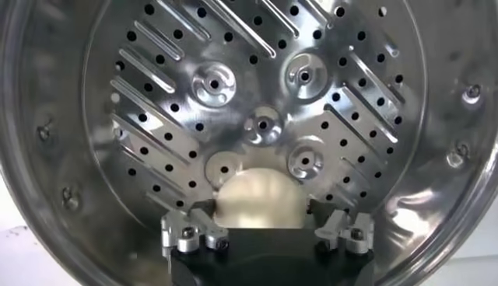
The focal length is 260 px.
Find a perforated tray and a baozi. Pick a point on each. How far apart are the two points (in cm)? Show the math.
Perforated tray: at (156, 85), depth ≈ 19.8 cm
Baozi: at (257, 200), depth ≈ 22.6 cm
Offset across the image ≈ 12.2 cm
Depth offset = 22.6 - 19.8 = 2.8 cm
Straight-line distance = √(offset across the image² + depth offset²) = √(12.2² + 2.8²) = 12.5 cm
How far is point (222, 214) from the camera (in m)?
0.23
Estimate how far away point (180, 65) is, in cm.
19.4
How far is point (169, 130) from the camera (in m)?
0.21
